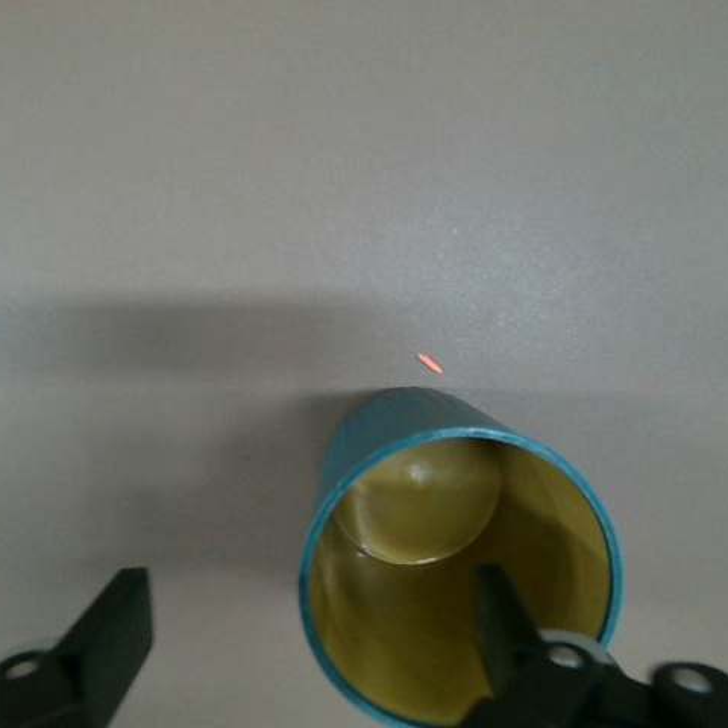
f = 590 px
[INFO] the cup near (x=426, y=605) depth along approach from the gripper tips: 4.3 centimeters.
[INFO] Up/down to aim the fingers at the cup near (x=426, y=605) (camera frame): Down.
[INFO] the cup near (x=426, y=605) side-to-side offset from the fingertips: Right: 3.8 centimeters.
